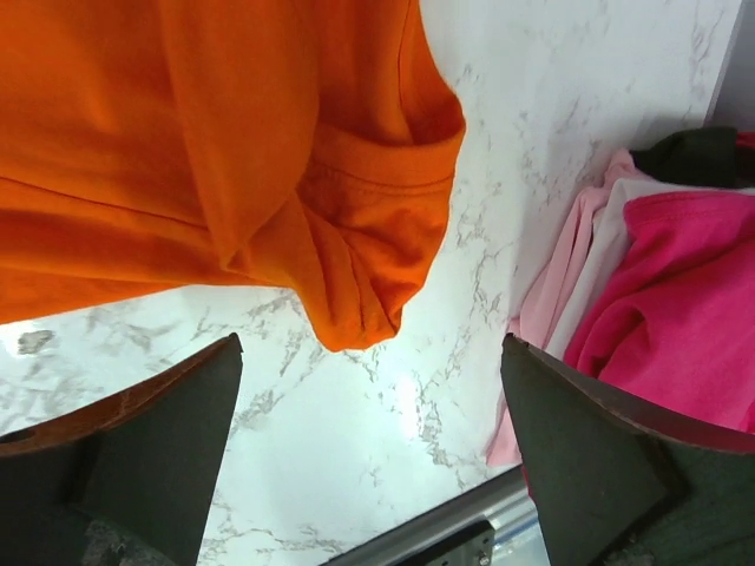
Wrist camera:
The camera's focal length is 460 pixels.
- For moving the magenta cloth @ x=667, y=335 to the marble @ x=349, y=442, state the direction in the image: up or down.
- Down
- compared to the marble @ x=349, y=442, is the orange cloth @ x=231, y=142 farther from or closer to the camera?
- Closer
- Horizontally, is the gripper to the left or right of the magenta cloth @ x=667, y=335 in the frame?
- Left
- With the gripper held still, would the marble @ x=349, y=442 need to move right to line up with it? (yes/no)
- Yes
